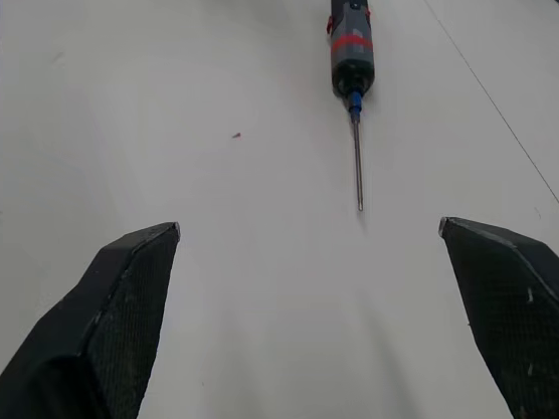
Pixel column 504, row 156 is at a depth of 31cm.
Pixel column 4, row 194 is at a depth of 24cm.
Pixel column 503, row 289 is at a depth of 8cm.
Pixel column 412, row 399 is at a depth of 21cm.
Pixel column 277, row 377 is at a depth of 20cm.
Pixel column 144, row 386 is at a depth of 8cm.
